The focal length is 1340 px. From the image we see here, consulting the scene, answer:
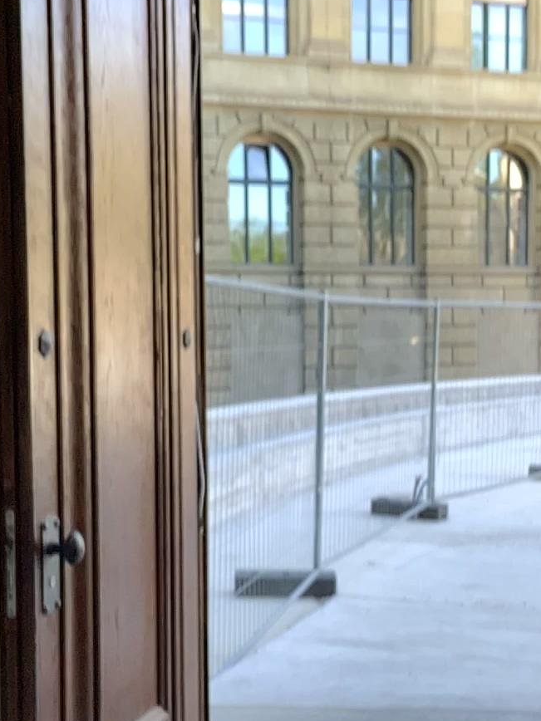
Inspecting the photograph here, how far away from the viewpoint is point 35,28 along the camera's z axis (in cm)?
291

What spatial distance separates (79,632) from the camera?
126 inches

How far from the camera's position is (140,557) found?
3.54m

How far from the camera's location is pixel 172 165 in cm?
357

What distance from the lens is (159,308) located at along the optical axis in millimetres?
3547

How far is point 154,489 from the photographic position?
3.58 m

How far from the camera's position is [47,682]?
2964 millimetres
